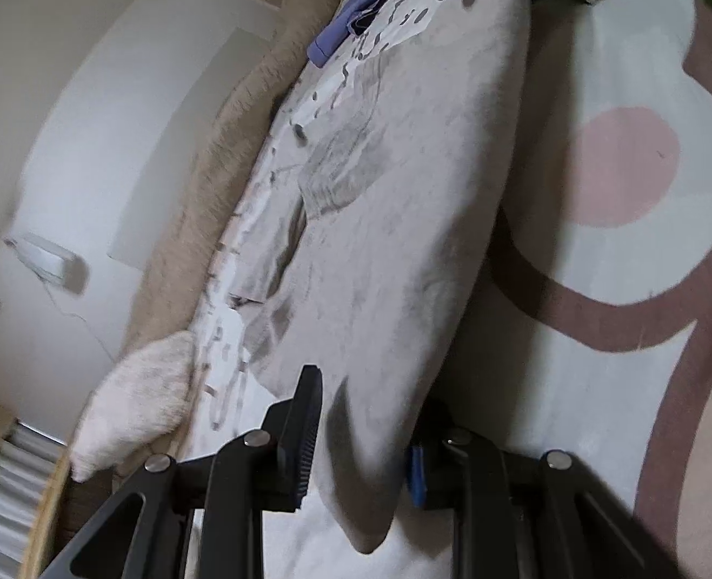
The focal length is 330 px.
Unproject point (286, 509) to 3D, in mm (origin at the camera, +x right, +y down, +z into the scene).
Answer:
(-15, 48, 60)

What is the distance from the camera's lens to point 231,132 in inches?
35.75

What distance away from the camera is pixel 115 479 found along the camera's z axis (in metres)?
0.550

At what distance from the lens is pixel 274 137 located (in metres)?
0.838

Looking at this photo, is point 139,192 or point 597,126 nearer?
point 597,126

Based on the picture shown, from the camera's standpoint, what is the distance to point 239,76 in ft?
3.791

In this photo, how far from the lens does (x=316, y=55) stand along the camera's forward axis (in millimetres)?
650

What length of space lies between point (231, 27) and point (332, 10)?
1.738 feet

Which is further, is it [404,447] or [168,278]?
[168,278]

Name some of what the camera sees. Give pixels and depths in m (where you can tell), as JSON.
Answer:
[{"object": "bed cover", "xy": [628, 298]}, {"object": "purple garment", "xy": [358, 12], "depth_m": 0.467}, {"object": "beige blanket", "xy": [228, 147], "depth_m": 0.917}, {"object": "grey garment", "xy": [412, 190]}, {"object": "fluffy pillow", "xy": [142, 396], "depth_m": 0.546}]

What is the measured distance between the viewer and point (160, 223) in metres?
1.099

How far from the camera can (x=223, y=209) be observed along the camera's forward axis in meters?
0.919

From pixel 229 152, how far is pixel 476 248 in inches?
40.50

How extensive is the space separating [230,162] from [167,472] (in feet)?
3.392

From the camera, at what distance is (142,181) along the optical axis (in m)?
1.043

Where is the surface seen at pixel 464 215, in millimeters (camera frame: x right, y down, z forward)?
(29, -20, 84)

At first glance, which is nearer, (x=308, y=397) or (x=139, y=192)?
(x=308, y=397)

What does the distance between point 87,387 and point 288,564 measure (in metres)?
1.425
